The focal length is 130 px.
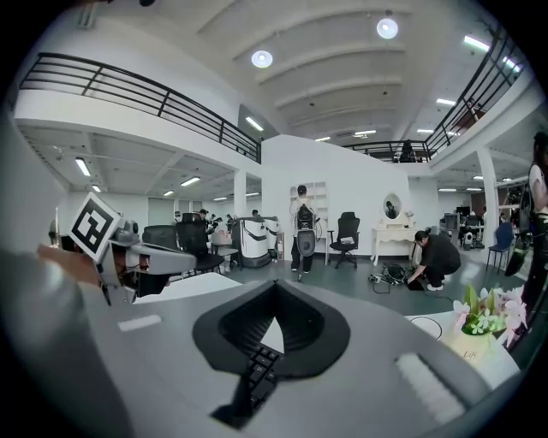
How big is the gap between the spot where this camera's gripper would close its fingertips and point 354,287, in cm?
209.0

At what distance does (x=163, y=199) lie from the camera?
15.286ft

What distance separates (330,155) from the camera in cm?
289.3

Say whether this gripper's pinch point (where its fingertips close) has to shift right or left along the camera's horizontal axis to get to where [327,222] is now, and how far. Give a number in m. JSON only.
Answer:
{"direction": "right", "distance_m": 1.196}

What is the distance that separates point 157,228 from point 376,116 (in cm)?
815.8

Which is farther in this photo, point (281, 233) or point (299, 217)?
point (281, 233)

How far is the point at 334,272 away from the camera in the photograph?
2125 mm

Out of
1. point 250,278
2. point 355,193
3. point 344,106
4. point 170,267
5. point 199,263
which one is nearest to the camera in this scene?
point 170,267

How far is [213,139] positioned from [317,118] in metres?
4.944

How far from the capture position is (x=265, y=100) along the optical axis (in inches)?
156.52

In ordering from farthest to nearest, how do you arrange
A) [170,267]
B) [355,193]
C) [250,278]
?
[355,193]
[250,278]
[170,267]

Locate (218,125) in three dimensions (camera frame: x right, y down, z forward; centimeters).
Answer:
(-144.3, -230.4, 268.2)

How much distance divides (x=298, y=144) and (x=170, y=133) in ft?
9.815

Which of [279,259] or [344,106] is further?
[344,106]

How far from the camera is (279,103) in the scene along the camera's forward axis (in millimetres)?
4371

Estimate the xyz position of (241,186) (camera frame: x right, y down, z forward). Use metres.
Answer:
(-0.889, -0.759, 3.146)

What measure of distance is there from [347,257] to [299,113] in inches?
239.69

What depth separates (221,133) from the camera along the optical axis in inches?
104.70

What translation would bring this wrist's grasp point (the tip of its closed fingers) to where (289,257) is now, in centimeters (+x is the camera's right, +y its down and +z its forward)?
(32.5, 91.0, 282.7)

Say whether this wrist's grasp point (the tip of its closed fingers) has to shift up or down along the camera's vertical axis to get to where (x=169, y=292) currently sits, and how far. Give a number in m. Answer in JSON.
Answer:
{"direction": "down", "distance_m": 0.272}

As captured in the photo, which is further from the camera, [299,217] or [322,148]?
[322,148]

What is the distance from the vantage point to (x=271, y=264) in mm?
2690

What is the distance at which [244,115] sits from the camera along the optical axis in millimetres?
4439

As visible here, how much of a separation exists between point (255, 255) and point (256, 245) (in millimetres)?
192

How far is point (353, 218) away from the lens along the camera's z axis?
8.306 ft

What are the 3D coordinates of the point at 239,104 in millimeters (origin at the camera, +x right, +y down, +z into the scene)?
(-1160, -3529, 3214)

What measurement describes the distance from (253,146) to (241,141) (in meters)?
0.410
